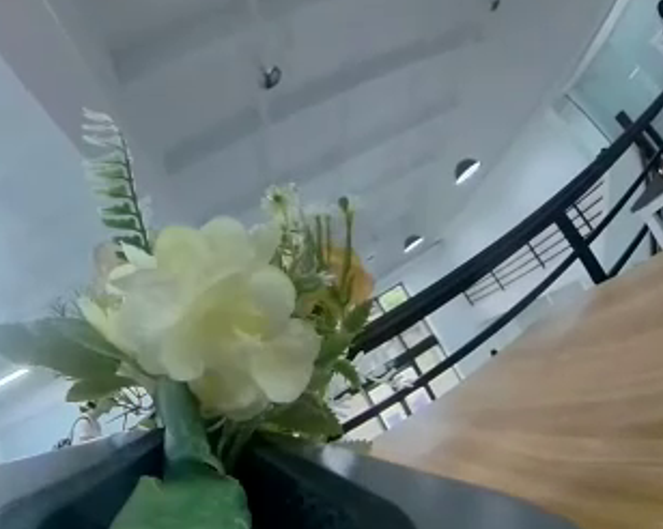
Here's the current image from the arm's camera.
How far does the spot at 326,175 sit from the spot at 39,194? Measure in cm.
Roughly 419.1 centimeters in a straight line.

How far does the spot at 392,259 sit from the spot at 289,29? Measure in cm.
Roughly 633.8 centimeters in a straight line.

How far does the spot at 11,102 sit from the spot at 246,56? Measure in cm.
Roughly 212.7 centimeters in a straight line.

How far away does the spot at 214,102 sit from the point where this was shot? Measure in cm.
Somewhere near 293.3 centimeters.

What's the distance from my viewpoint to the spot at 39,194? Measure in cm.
It's roughly 223.8 centimeters from the lens.

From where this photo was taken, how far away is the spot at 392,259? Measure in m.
That's 8.488 meters.

